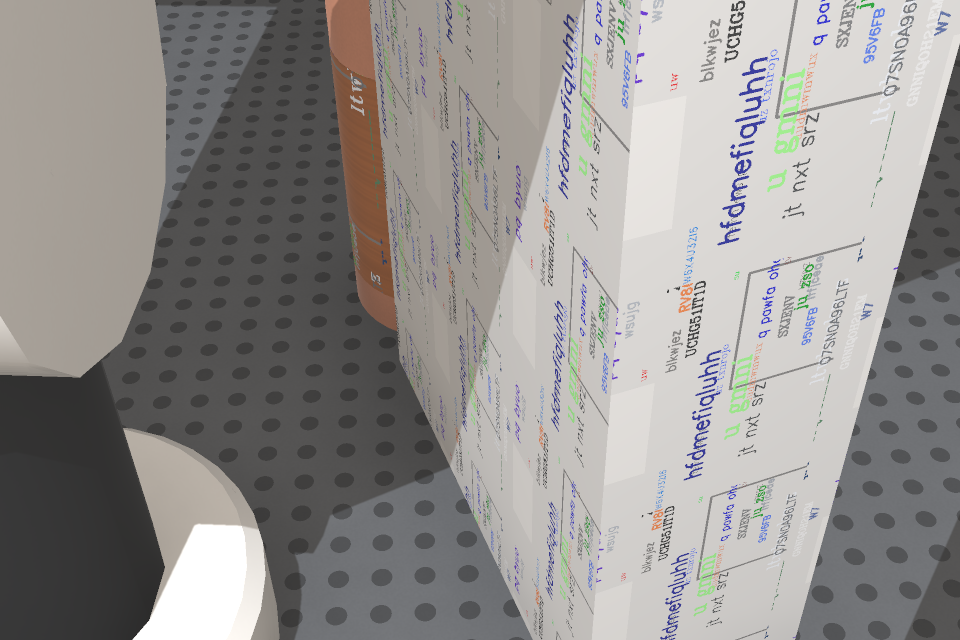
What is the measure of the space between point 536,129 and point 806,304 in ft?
0.19

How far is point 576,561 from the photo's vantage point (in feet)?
0.85

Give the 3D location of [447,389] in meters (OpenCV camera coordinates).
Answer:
(-0.009, 0.020, 0.340)

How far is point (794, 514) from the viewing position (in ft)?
0.86

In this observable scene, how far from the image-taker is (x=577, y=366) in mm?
227

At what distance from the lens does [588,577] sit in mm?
255

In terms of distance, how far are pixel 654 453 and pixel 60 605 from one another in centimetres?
13.0

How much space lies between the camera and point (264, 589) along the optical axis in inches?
11.67

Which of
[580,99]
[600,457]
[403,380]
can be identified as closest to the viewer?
[580,99]

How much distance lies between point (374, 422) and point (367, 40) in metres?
0.12

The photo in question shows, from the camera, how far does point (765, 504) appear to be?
255mm

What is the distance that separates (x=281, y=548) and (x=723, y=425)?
158mm

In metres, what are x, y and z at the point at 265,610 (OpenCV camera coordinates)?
(-0.053, 0.072, 0.297)

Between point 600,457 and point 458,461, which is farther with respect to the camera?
point 458,461

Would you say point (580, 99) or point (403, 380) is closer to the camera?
point (580, 99)

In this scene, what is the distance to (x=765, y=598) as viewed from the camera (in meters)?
0.28

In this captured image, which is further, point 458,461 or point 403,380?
point 403,380

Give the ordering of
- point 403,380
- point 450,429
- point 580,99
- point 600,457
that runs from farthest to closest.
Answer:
point 403,380 > point 450,429 > point 600,457 > point 580,99

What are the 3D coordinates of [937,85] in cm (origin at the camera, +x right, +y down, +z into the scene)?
(7.4, -3.8, 19.4)

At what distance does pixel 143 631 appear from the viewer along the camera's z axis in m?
0.28

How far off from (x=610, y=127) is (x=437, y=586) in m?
0.18

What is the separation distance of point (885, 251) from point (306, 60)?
0.38m

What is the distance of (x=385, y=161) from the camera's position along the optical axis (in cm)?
34.2
